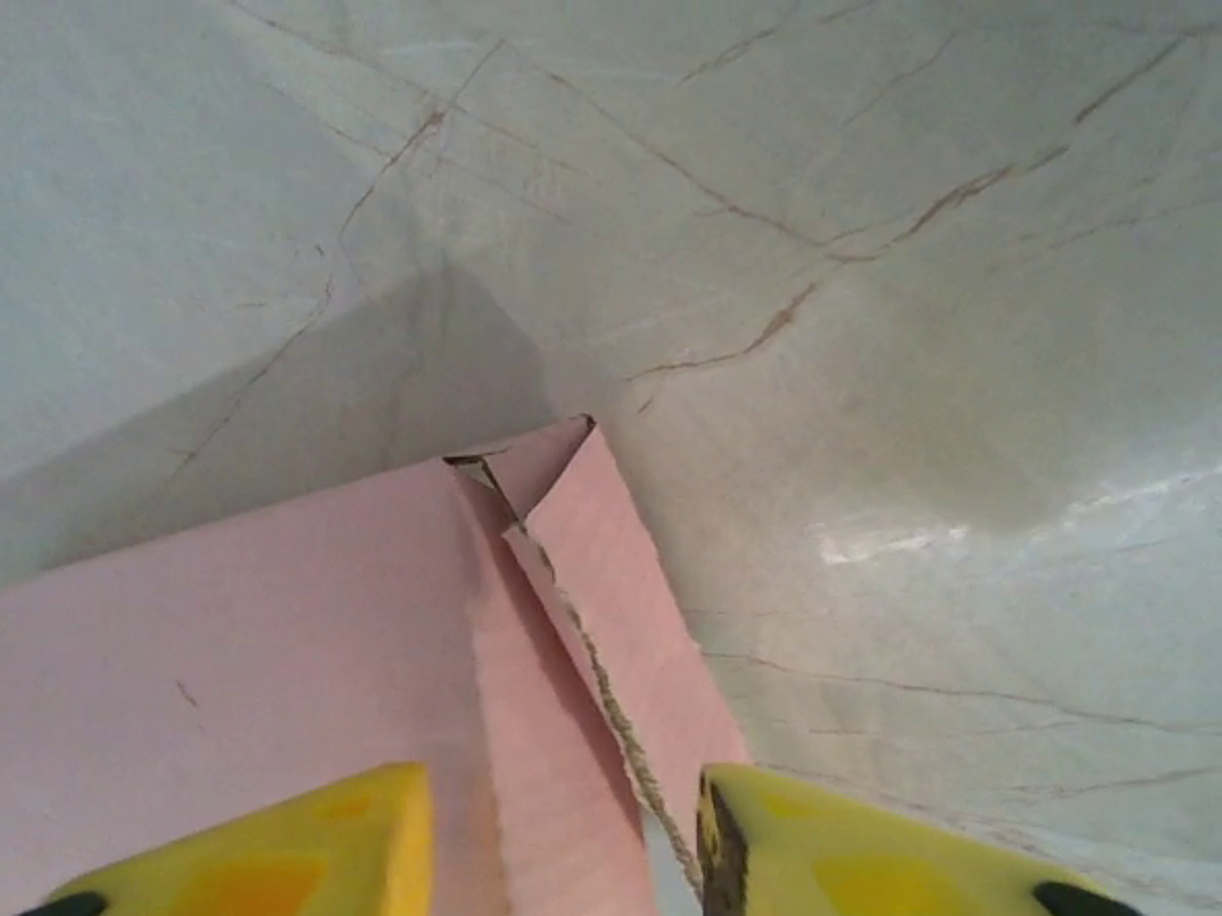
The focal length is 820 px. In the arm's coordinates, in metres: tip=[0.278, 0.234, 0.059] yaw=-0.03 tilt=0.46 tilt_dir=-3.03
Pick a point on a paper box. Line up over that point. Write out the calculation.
Paper box: pixel (462, 615)
Where the gripper would land: (676, 614)
Error right in the image ≈ -0.024 m
Error up in the image ≈ 0.006 m
Image right, in the arm's axes = (cos(yaw), sin(yaw)) = (cos(-0.03), sin(-0.03)) = (1.000, -0.030)
Image up, in the arm's axes = (-sin(yaw), cos(yaw)) = (0.030, 1.000)
Move = error right × image right + error up × image up = -0.024 × (1.000, -0.030) + 0.006 × (0.030, 1.000) = (-0.024, 0.007) m
New position = tip + move = (0.278, 0.234) + (-0.024, 0.007) = (0.254, 0.241) m
Distance to move = √((-0.024)² + 0.007²) = 0.025 m
Lined up before moving (within 0.02 m)? 0.025 ≥ 0.02, so no
